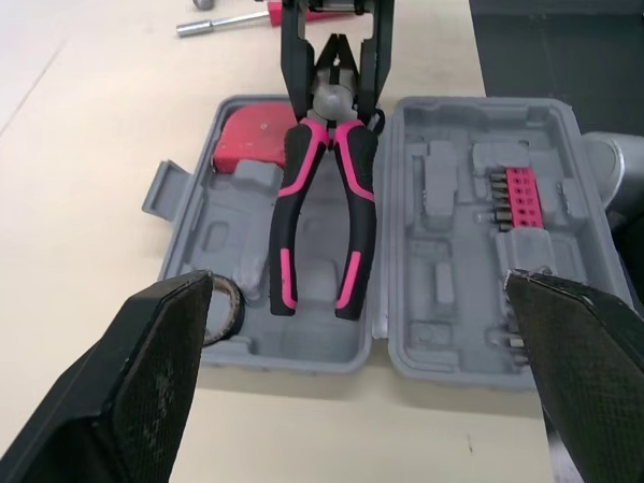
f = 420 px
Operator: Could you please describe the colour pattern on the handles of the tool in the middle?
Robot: The handles are black with bright pink accents.
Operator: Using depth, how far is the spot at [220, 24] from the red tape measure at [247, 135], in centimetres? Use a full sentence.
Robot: Going straight from the spot at [220, 24] to the red tape measure at [247, 135] covers 17.9cm.
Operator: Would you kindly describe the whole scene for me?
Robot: An open grey plastic case with moulded compartments lies on a pale tabletop, holding a few items such as a red object, a roll of tape and a pink strip of small bits. A pair of pliers is held above the case by a dark gripper at the top of the view, while two dark gripper fingers reach in from the lower corners. A tool with a metal shaft and a red handle lies behind the case.
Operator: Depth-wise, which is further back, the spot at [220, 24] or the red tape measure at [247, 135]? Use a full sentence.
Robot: Of the spot at [220, 24] and the red tape measure at [247, 135], the more distant from the viewpoint is the spot at [220, 24].
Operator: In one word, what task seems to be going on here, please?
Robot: Packing
